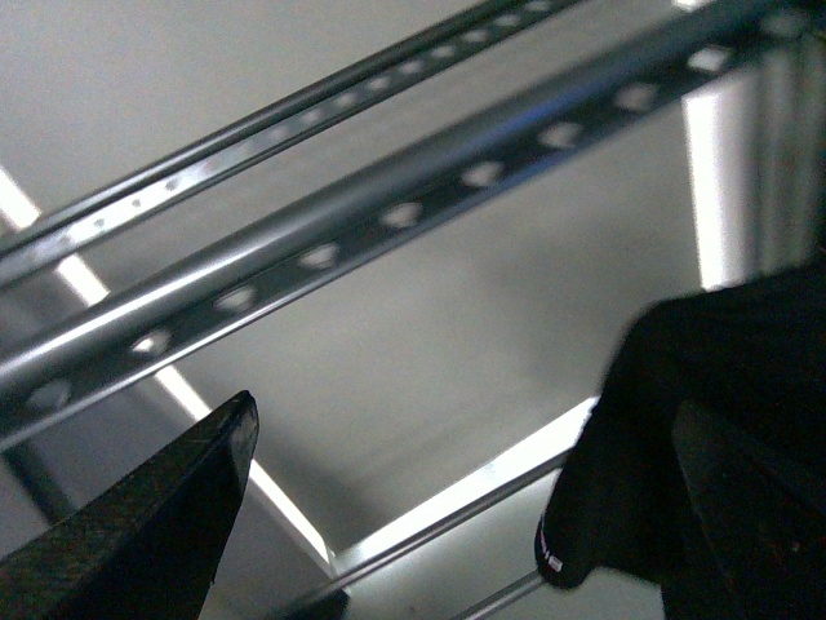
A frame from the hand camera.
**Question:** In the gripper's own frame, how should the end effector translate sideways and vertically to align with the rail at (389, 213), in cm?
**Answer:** The gripper should go 2.4 cm left and 3.4 cm down.

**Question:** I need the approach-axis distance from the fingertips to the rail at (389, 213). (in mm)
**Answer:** Still 219 mm.

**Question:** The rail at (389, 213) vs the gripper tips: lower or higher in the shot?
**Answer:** The rail at (389, 213) is higher in the shot.

